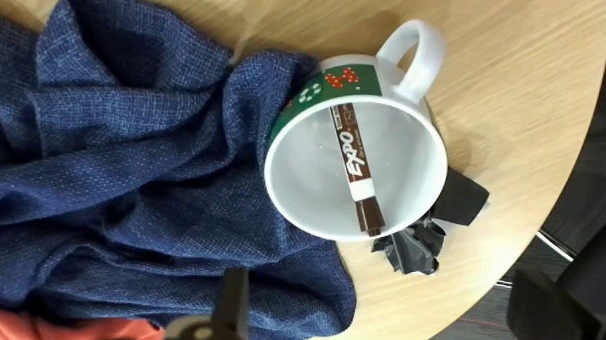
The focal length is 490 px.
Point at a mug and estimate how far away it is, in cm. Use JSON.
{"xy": [360, 79], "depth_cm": 29.6}
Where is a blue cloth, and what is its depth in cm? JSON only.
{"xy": [79, 129], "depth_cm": 36.9}
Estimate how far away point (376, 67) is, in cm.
31.1
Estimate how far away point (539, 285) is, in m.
0.14
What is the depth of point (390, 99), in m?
0.28
